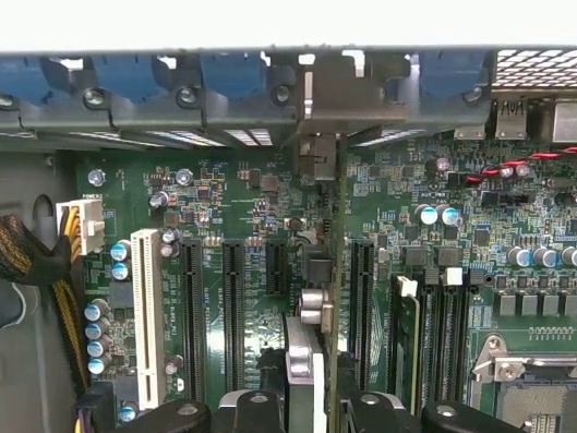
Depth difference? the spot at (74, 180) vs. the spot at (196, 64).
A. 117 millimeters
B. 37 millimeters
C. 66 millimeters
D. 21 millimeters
A. 117 millimeters
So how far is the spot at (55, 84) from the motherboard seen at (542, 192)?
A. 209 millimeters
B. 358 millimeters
A. 209 millimeters
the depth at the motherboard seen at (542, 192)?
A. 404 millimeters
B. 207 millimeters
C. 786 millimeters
B. 207 millimeters
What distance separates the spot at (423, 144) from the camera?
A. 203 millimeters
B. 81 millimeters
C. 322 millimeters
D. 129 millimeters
A. 203 millimeters
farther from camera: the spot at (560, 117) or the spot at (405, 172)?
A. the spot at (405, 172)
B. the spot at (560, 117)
A. the spot at (405, 172)
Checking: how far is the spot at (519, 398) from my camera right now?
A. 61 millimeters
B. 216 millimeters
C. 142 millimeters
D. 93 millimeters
B. 216 millimeters
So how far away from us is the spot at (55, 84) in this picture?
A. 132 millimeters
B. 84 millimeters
B. 84 millimeters
